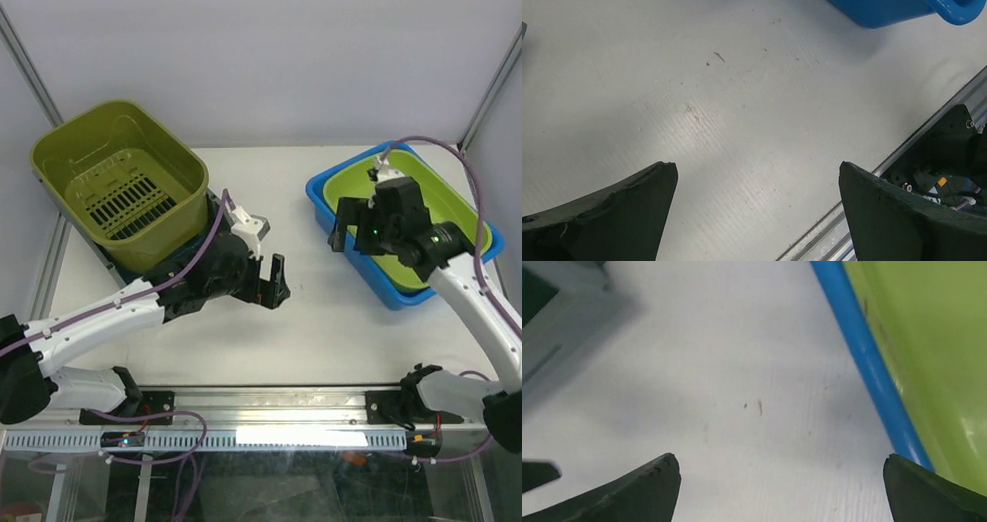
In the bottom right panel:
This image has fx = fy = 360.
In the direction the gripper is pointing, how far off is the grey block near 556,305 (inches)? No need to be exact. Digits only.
8

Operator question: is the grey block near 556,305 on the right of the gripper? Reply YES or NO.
NO

